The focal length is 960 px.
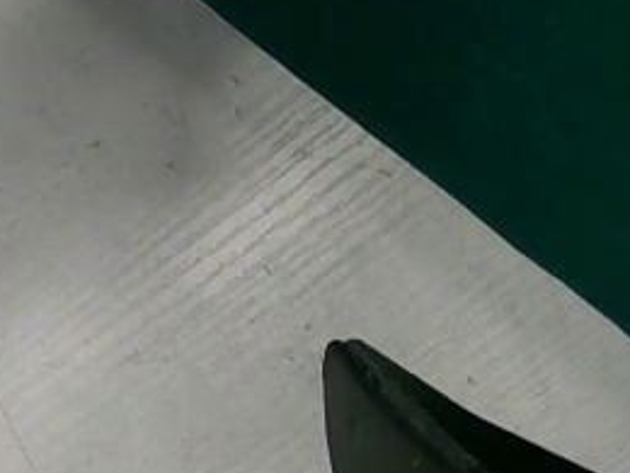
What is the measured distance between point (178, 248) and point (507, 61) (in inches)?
3.17

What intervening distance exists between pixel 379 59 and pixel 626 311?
0.09 m

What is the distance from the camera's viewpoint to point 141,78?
0.20 metres

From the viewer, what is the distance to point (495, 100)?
0.704 feet

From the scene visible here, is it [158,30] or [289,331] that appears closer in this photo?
[158,30]

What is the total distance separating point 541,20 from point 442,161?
0.04 m

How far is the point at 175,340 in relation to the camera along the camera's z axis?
21.9 centimetres

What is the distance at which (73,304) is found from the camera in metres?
0.21

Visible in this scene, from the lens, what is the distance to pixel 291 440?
23.5cm

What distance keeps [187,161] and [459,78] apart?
0.06 meters

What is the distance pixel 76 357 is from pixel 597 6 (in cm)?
13.6

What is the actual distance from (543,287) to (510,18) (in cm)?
6.4

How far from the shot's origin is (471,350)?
237mm

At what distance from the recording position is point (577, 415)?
0.819 ft

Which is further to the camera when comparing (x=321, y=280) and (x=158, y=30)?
(x=321, y=280)

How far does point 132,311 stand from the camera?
0.21 metres

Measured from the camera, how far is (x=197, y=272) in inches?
8.44

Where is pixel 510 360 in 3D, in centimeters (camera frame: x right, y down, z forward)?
(4.5, 3.0, 24.0)

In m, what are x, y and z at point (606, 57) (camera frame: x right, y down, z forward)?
(0.061, -0.038, 0.218)

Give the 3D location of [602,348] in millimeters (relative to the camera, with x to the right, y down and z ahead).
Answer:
(67, 27, 244)
